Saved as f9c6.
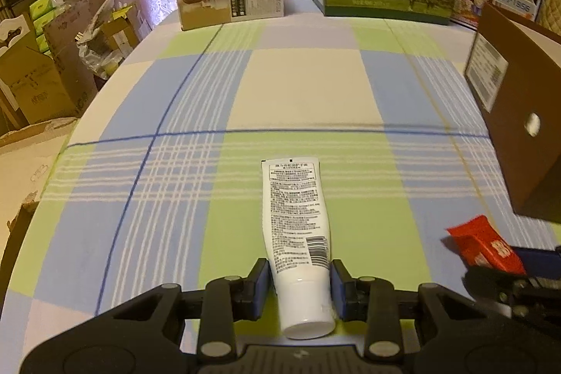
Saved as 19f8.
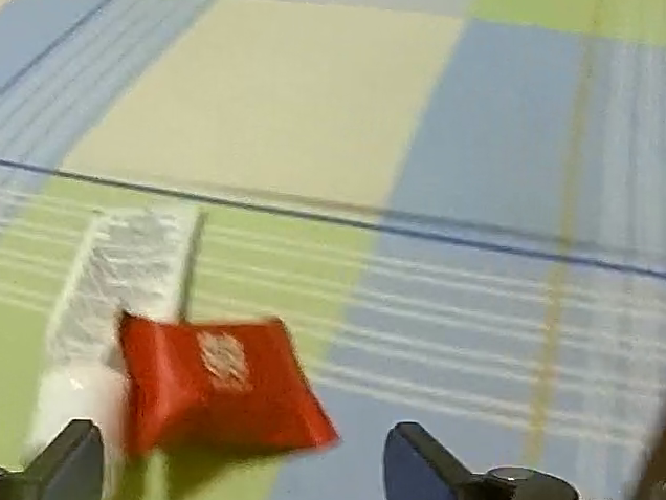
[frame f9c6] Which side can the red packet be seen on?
Right

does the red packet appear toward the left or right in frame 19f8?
Left

